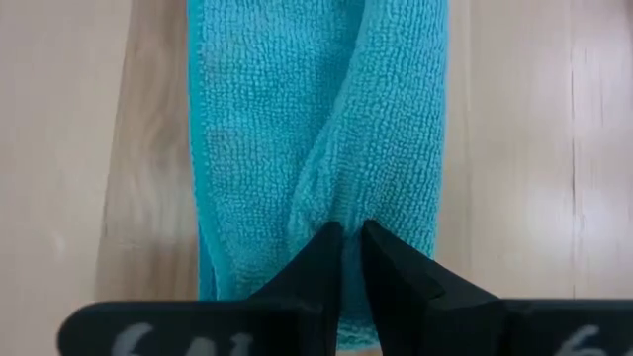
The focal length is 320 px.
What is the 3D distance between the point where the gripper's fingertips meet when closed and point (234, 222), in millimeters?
39

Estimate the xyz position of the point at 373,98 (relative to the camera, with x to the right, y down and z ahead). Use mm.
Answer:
(18, -27, 105)

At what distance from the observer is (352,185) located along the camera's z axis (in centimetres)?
10.4

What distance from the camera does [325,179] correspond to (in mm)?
105

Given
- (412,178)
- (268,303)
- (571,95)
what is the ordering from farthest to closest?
(571,95) → (412,178) → (268,303)

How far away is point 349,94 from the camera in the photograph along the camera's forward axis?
0.106m

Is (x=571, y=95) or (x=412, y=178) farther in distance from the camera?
(x=571, y=95)

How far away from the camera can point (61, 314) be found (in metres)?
0.119

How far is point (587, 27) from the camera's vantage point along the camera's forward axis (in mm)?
155

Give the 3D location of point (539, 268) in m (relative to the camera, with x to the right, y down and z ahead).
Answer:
(0.099, 0.039, 0.143)

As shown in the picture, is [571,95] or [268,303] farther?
[571,95]

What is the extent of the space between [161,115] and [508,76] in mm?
157

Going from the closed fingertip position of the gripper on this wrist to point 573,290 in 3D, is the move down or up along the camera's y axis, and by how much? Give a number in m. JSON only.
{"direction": "down", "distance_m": 0.031}

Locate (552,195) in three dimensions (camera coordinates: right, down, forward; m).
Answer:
(0.108, 0.006, 0.147)

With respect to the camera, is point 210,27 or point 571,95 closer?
point 210,27

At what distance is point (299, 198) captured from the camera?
0.351 feet

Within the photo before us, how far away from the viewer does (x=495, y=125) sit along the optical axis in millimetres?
148

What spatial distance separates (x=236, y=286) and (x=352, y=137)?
6.3 centimetres

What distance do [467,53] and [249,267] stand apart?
0.444ft

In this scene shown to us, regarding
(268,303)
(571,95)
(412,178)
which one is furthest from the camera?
(571,95)

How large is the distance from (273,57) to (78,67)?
8.3 cm

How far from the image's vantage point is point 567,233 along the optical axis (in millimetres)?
145

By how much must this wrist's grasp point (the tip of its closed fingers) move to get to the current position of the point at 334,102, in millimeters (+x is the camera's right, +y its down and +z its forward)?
(-4, -48, 6)

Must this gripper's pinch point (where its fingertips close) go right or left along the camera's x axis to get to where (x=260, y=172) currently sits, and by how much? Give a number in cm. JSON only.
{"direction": "left", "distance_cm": 3.0}

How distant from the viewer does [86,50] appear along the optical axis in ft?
0.426

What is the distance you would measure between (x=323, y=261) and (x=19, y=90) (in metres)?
0.142

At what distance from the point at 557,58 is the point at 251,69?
14.7 cm
